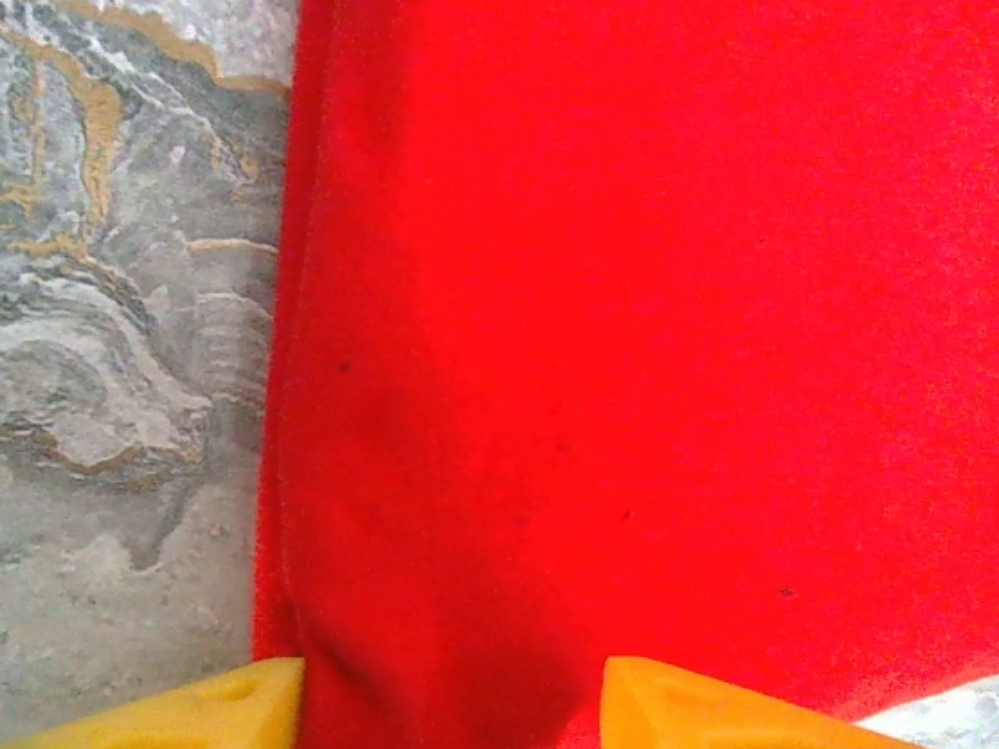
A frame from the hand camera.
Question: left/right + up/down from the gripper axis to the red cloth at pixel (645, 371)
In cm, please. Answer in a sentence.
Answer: Shift 3.2 centimetres right and 2.9 centimetres up.

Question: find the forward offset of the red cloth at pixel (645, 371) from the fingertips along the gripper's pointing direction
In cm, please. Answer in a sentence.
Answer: I'd say 4.4 centimetres.

